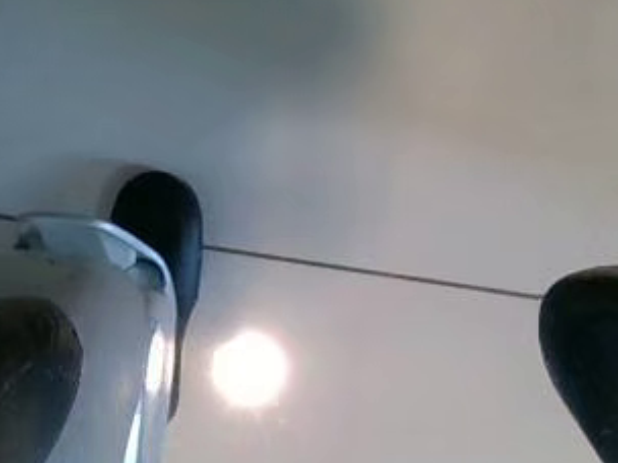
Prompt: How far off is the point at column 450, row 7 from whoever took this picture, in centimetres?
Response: 61.3

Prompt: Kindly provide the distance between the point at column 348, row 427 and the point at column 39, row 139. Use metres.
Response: 0.318

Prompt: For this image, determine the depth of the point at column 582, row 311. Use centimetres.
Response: 9.9

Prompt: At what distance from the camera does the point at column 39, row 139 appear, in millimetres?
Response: 577

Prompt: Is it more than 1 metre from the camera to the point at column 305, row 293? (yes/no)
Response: no

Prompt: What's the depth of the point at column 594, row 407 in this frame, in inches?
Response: 3.7

